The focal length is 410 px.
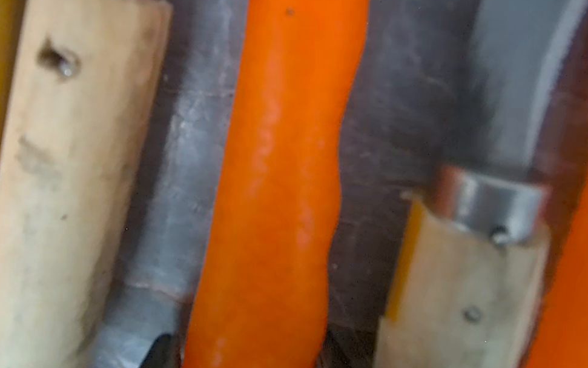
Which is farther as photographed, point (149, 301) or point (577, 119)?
point (149, 301)

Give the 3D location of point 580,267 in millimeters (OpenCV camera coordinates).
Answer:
(47, 12, 77)

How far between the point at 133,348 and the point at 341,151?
0.071m

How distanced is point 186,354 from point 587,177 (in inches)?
3.09

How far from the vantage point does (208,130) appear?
0.078 metres

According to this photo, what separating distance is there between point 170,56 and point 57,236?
3.5 cm

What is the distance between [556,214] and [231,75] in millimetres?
67

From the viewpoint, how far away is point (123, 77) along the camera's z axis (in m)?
0.056

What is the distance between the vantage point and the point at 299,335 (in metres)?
0.080

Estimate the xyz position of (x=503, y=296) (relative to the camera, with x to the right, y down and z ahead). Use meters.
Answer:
(0.032, 0.015, 0.070)

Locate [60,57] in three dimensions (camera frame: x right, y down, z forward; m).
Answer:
(-0.033, -0.016, 0.052)

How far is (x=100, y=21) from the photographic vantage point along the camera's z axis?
0.051m

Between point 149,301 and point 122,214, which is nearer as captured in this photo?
point 122,214

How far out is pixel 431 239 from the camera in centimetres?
6.9

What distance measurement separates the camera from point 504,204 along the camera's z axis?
6.6 cm

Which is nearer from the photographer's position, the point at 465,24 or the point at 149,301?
the point at 465,24

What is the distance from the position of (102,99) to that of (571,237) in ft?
0.265

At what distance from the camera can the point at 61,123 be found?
0.056 meters

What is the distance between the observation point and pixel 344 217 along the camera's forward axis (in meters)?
0.086

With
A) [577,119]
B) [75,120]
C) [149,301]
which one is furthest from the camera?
[149,301]

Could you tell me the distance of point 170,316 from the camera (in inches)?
3.93

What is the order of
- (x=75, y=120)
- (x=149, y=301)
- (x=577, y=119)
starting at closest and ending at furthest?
(x=75, y=120) < (x=577, y=119) < (x=149, y=301)
